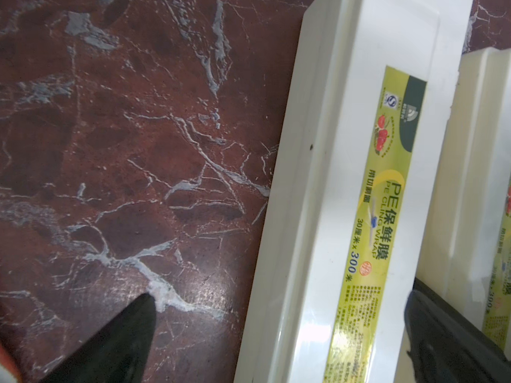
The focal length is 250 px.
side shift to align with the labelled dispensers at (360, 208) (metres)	right by 0.04
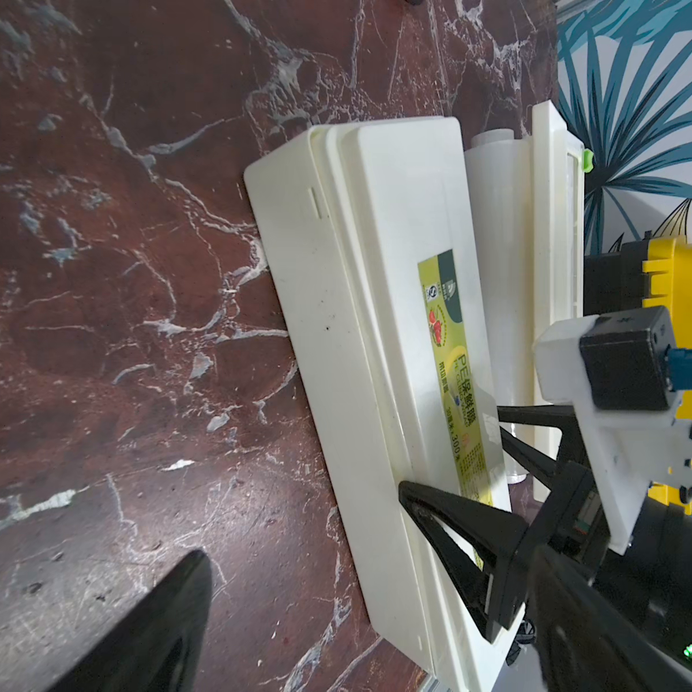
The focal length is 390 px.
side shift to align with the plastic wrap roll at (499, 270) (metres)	right by 0.12
